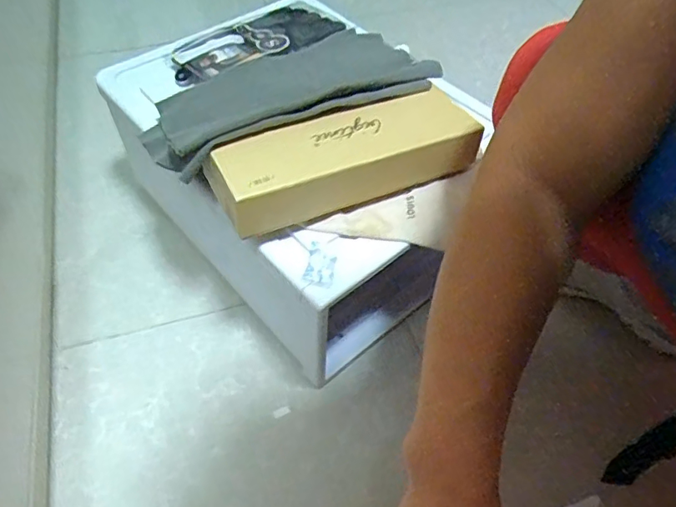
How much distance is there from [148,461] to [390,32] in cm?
96.1

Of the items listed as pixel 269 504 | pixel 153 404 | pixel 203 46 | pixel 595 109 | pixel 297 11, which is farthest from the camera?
pixel 297 11

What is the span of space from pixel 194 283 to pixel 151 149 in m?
0.200

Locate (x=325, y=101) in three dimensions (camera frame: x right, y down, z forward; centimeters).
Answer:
(-1.2, -14.0, 47.7)

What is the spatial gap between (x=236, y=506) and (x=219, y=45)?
51.1 cm

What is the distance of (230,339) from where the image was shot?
602 millimetres

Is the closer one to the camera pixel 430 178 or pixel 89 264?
pixel 430 178

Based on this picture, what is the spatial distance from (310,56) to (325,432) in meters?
0.416

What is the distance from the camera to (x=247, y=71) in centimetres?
57.7

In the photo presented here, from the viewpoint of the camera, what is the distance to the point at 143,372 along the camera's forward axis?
1.897 feet

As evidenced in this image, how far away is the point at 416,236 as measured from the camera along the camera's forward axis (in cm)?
47.7

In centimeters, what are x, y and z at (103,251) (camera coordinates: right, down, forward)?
(-30.0, -0.3, 66.4)

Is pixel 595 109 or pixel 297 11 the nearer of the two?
pixel 595 109

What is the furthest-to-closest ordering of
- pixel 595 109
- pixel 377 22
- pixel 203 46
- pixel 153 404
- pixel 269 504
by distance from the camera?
pixel 377 22
pixel 203 46
pixel 153 404
pixel 269 504
pixel 595 109

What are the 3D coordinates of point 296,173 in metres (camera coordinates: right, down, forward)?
(-0.034, -0.067, 0.430)

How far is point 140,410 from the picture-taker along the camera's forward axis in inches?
21.66

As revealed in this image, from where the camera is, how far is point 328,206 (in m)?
0.463

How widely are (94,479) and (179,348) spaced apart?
6.06 inches

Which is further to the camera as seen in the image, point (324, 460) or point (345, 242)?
point (324, 460)

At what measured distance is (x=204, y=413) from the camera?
1.819 ft

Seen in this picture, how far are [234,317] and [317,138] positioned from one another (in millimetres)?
259

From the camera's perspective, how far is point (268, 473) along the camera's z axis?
517 mm

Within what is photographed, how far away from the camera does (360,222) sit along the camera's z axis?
18.83 inches
